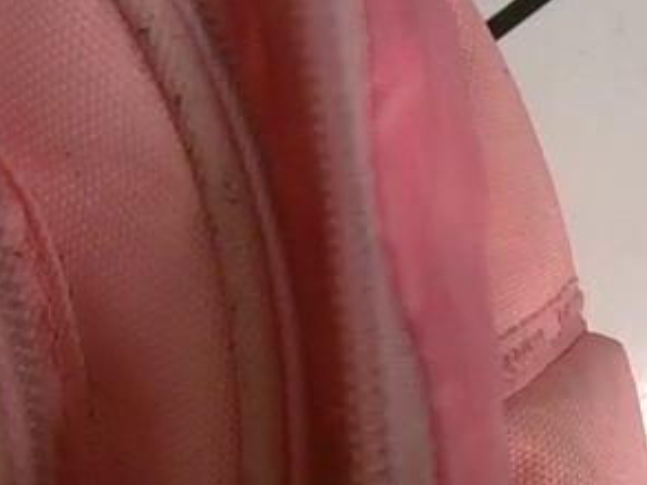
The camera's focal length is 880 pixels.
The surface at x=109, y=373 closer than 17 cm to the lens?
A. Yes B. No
A. Yes
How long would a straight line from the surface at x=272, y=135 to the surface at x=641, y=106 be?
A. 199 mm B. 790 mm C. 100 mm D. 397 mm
C. 100 mm
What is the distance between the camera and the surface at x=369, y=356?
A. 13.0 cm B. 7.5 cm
B. 7.5 cm
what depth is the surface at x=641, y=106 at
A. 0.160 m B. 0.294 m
A. 0.160 m
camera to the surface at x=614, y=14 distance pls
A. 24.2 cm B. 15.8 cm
B. 15.8 cm
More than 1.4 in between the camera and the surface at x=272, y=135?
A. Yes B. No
A. Yes
